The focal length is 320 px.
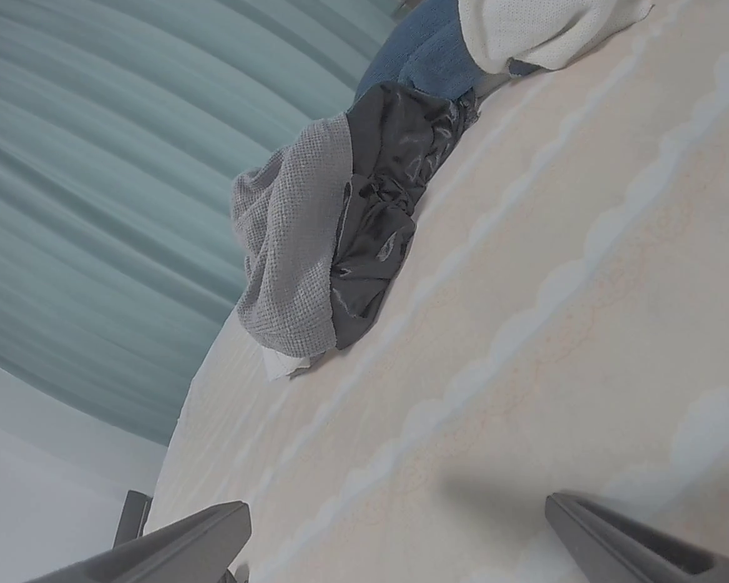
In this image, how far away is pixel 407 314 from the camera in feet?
0.647

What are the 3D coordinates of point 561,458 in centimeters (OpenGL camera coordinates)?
(6.0, -4.9, -8.0)

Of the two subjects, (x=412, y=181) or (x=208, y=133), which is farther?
(x=208, y=133)

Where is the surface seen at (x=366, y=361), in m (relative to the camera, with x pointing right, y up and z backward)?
(0.001, -0.046, -0.209)

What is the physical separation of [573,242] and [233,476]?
383mm

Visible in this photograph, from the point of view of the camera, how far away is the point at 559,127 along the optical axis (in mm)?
167

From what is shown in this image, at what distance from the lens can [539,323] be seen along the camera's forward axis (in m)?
0.115

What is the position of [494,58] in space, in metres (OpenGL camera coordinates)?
(0.099, 0.192, -0.224)

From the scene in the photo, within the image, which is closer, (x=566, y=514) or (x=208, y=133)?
(x=566, y=514)

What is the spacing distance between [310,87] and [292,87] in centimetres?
7.2

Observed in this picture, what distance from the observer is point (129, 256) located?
4.868 ft

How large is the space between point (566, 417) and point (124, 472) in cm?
288.9

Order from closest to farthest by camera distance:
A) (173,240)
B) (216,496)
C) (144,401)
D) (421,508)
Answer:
(421,508), (216,496), (173,240), (144,401)

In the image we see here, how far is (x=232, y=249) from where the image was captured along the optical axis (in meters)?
1.536

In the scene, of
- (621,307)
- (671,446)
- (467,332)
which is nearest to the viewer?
(671,446)

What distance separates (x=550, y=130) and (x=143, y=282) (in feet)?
6.235

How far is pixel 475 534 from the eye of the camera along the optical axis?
0.086 meters

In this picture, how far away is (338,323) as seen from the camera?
0.228m

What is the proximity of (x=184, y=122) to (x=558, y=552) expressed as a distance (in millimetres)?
1627

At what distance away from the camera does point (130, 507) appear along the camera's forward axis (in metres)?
1.743

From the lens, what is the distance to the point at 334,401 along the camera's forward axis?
8.54 inches

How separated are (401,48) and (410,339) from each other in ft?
0.882

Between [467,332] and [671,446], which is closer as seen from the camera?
[671,446]
